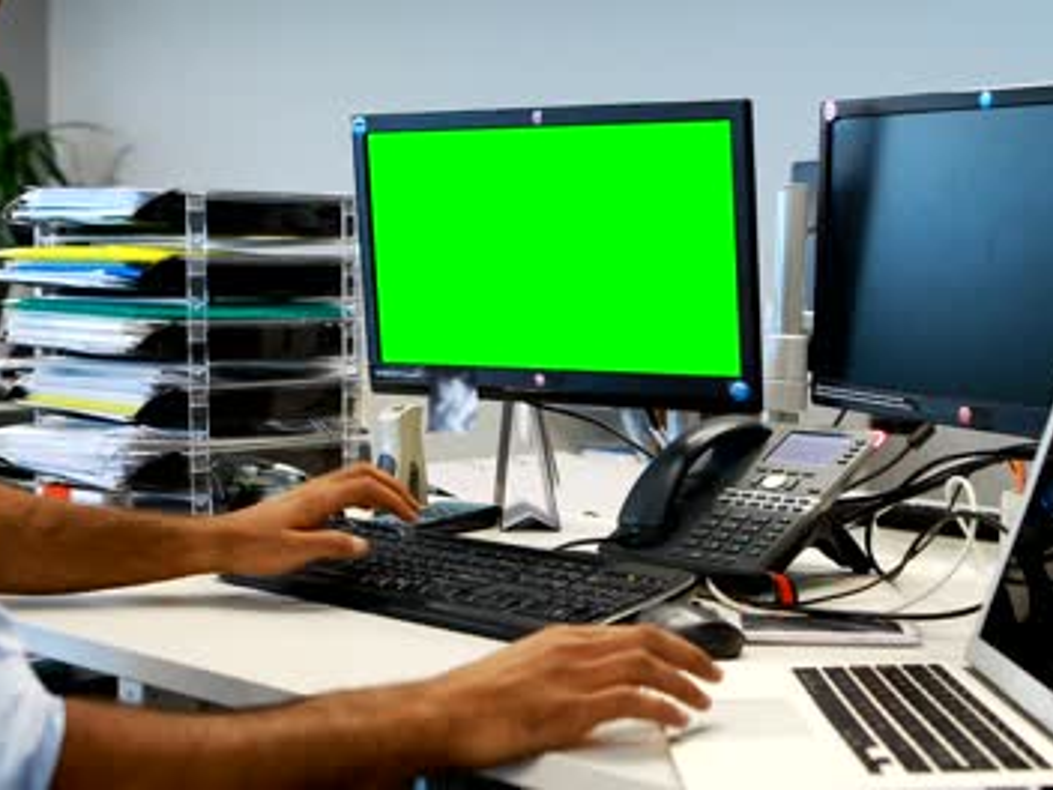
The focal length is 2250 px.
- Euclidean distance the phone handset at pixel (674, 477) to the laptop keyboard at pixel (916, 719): 0.59 metres.
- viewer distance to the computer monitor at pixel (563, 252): 2.43 metres.
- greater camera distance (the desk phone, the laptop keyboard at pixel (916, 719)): The desk phone.
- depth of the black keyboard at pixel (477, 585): 2.13 metres.
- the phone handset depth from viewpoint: 2.34 metres.
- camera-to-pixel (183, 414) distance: 2.67 metres.
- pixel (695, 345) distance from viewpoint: 2.36 metres.
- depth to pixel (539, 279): 2.45 metres.
